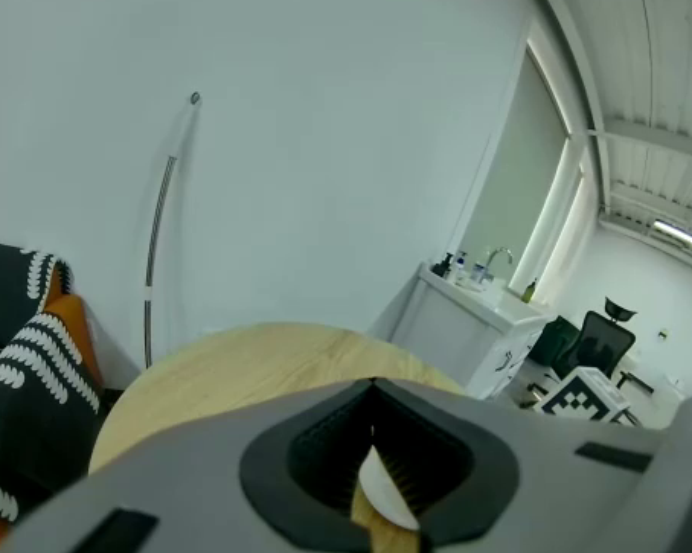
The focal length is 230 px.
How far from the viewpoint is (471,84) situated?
732mm

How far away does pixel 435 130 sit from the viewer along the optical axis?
2.533 feet

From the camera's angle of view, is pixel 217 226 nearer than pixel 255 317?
Yes

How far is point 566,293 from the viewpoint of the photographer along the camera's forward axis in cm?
320.8

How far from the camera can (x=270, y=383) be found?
1.089 feet

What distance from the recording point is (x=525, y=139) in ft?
3.872

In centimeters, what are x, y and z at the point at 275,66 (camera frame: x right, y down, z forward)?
(-20.9, -56.7, 48.5)

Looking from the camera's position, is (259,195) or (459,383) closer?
(259,195)

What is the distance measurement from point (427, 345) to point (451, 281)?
0.322 meters

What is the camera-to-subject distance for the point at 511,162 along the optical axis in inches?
47.22

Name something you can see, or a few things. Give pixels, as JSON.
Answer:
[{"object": "plate", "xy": [381, 489]}]

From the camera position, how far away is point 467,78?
71.0 centimetres

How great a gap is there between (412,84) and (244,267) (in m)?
0.858

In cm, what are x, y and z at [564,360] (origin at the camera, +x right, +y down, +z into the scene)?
(180.8, 73.5, 137.7)

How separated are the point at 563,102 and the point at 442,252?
6.592 feet

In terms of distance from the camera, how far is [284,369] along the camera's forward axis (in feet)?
1.205

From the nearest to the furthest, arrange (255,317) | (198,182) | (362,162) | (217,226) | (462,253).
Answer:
(198,182) < (217,226) < (362,162) < (255,317) < (462,253)

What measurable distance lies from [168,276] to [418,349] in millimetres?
1049
